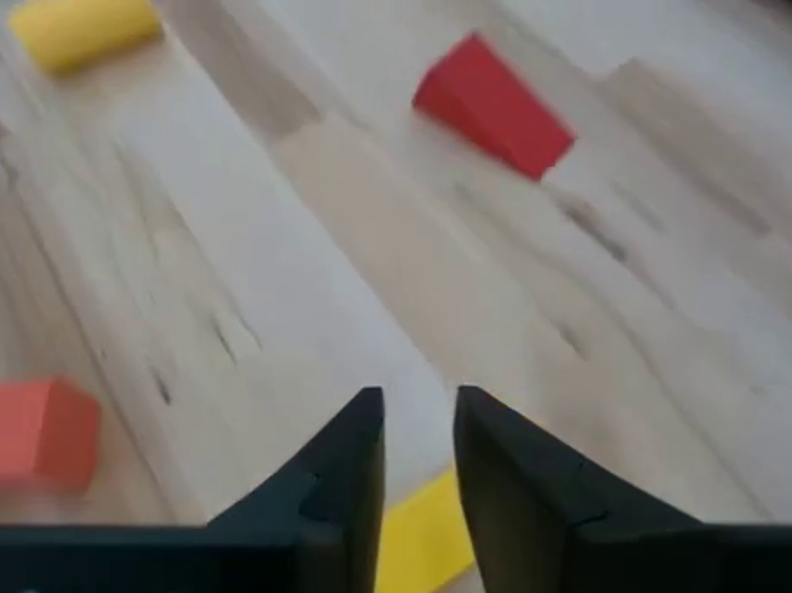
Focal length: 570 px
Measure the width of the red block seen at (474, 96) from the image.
Approx. 29 millimeters
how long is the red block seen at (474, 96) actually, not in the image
Approx. 59 millimeters
